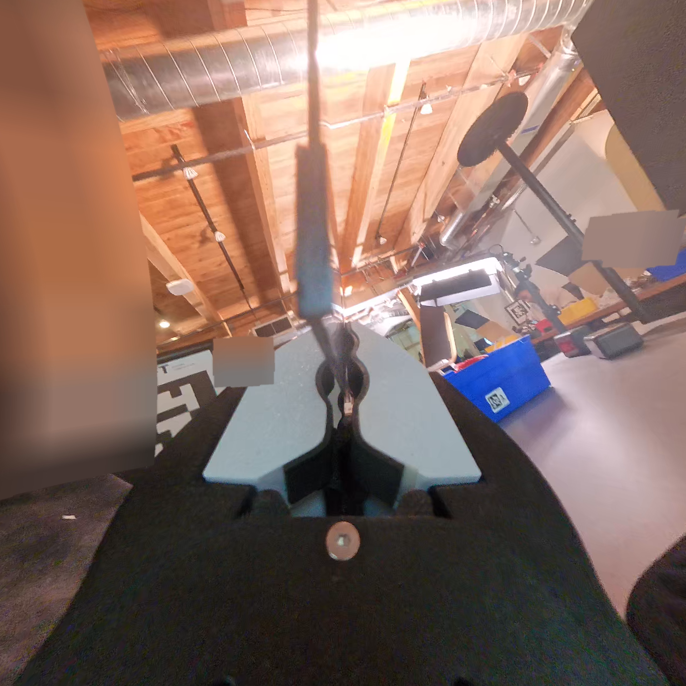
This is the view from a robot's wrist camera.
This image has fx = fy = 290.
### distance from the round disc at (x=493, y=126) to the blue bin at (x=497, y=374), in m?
1.763 metres.

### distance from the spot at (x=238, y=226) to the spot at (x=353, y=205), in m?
1.544 metres.

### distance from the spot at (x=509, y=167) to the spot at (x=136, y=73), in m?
3.849 metres.

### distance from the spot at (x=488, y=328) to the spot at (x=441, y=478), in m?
3.263 metres.

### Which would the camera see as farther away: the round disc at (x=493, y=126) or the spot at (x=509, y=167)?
The spot at (x=509, y=167).

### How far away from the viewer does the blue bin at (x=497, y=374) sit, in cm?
50.4 centimetres.

